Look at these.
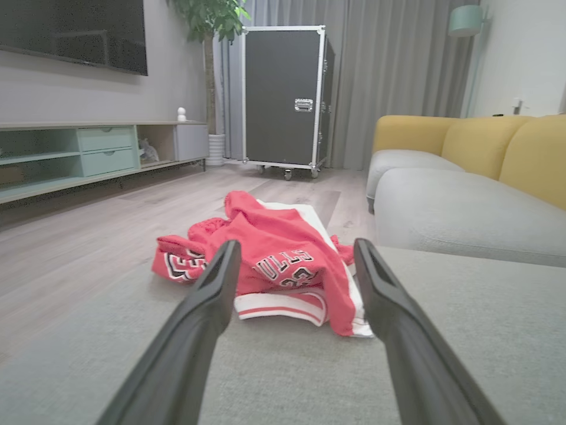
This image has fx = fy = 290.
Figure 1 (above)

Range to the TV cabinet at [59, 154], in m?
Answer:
1.65m
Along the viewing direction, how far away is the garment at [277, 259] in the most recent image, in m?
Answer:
0.27m
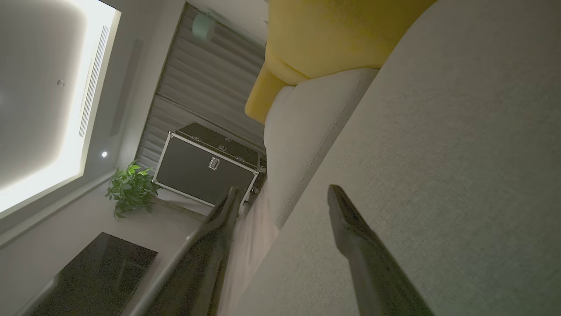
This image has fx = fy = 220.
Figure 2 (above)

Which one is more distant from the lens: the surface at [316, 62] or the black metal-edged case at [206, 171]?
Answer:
the black metal-edged case at [206, 171]
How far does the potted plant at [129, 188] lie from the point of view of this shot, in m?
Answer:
3.05m
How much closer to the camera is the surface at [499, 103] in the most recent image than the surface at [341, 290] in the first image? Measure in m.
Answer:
0.10m
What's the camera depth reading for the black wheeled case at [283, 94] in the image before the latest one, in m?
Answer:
2.61m
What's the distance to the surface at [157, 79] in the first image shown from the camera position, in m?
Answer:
2.75m
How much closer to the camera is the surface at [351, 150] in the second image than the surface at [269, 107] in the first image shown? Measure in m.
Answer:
2.33m
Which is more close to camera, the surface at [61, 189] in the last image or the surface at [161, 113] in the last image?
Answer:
the surface at [61, 189] in the last image
